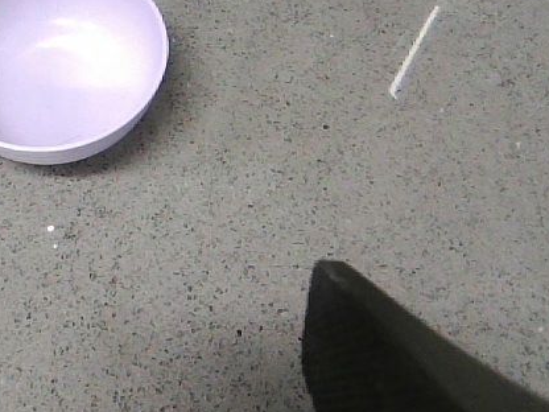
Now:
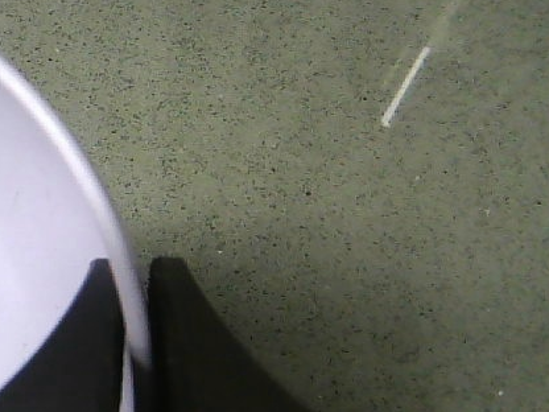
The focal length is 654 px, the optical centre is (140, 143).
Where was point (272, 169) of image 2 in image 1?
[286, 103]
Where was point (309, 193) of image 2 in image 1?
[327, 126]
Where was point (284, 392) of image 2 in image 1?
on the gripper
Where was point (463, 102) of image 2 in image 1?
[488, 35]
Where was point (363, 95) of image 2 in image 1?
[382, 29]
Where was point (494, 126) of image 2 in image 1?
[521, 58]
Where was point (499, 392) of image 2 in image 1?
[538, 328]
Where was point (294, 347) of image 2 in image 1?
hidden
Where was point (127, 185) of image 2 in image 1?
hidden
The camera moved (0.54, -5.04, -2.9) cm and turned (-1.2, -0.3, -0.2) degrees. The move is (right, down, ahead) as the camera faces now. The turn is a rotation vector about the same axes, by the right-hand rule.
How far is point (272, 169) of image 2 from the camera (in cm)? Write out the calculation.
Match in image 1: (286, 103)
Lens distortion: small
With the camera's turn undone = (286, 103) rotated by (1.2, 0.3, 0.2) degrees = (290, 90)
Parallax in y = 90 - 169 = -79 px
Pixels from centre = 90 - 143 = -53 px
Depth = (focal length × move down - pixels from centre × move ahead) / parallax = (654 × (-5.04) - (-53) × (-2.9)) / (-79) = (-3296.16 - 153.7) / (-79) = -3449.86 / (-79) = 43.7 cm
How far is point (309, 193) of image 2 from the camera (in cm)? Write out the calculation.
Match in image 1: (327, 126)
Lens distortion: small
With the camera's turn undone = (327, 126) rotated by (1.2, 0.3, 0.2) degrees = (331, 113)
Parallax in y = 113 - 193 = -80 px
Pixels from centre = 113 - 143 = -30 px
Depth = (focal length × move down - pixels from centre × move ahead) / parallax = (654 × (-5.04) - (-30) × (-2.9)) / (-80) = (-3296.16 - 87) / (-80) = -3383.16 / (-80) = 42.3 cm
